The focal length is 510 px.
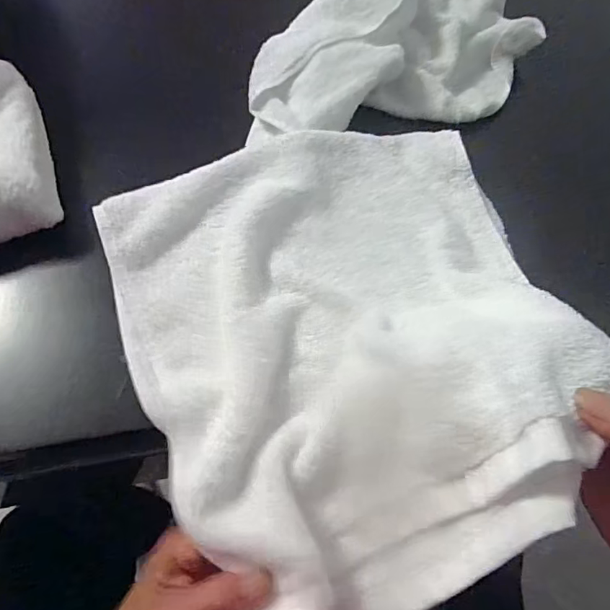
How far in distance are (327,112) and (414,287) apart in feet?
0.604

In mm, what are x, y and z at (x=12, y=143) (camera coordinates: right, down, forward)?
(-224, -125, 404)

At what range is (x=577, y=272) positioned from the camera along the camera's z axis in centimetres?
61.3

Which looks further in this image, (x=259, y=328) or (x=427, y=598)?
(x=259, y=328)

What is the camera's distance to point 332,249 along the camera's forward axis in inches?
15.61

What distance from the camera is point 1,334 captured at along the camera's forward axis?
627mm

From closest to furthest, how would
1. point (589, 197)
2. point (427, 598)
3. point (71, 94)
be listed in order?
point (427, 598)
point (589, 197)
point (71, 94)

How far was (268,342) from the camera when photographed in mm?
346

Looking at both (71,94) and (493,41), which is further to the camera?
(71,94)

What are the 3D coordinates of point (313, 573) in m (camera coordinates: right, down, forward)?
(0.005, 0.145, 0.284)

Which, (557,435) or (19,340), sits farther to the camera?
(19,340)

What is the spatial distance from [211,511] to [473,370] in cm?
16.6

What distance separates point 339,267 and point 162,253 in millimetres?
135

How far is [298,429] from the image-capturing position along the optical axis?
0.326 metres

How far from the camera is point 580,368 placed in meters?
0.255

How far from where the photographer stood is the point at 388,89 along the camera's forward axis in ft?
1.580

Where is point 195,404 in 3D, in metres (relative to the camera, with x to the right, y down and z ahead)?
(-0.069, 0.063, 0.334)

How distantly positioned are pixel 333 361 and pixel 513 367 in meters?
0.127

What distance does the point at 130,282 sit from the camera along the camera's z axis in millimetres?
380

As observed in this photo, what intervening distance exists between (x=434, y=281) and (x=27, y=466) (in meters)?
0.530

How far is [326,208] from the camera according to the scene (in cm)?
41.2

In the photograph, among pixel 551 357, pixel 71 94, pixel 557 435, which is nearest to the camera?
pixel 557 435

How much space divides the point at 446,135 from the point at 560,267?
0.944ft
